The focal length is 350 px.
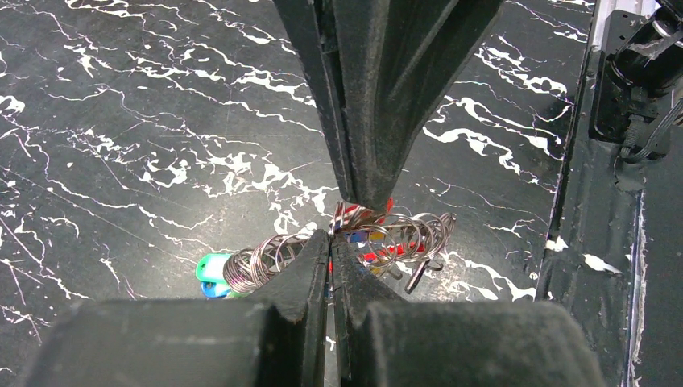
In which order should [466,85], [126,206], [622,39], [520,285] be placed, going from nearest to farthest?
[520,285] < [126,206] < [466,85] < [622,39]

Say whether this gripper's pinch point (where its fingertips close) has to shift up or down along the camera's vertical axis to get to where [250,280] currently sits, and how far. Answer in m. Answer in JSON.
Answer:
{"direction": "down", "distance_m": 0.020}

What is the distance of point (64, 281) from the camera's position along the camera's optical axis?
26.9cm

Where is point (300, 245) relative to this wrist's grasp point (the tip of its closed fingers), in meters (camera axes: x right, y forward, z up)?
(-0.013, 0.011, -0.005)

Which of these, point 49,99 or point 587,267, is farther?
point 49,99

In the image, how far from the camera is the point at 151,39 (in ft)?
1.264

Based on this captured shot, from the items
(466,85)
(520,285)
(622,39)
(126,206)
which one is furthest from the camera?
(622,39)

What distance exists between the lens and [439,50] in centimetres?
11.1

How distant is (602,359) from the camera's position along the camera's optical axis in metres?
0.255

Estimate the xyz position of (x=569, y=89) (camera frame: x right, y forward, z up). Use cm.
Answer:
(24.9, 36.7, 11.5)

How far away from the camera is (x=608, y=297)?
276 mm

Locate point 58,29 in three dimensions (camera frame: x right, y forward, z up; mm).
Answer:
(-313, 389, 189)

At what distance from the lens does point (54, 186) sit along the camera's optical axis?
30.5 centimetres

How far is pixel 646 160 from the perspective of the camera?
0.329m

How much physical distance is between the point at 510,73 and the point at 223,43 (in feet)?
1.037

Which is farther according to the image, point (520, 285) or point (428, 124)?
point (428, 124)

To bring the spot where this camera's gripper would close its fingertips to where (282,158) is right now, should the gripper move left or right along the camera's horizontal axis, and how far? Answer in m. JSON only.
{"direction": "left", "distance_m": 0.046}

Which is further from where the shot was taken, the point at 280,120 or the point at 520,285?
the point at 280,120

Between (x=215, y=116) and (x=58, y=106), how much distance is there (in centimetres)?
15.9

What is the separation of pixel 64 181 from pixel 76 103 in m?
0.090

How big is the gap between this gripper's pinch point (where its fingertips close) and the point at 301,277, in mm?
59

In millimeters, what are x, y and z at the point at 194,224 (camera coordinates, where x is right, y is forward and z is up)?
(-118, 292, -23)

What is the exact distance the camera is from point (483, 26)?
10.8 cm

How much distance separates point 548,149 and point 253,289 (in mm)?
311

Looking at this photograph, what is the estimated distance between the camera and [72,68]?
36.5 centimetres

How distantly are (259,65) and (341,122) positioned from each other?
1.000ft

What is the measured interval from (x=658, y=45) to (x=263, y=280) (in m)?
0.418
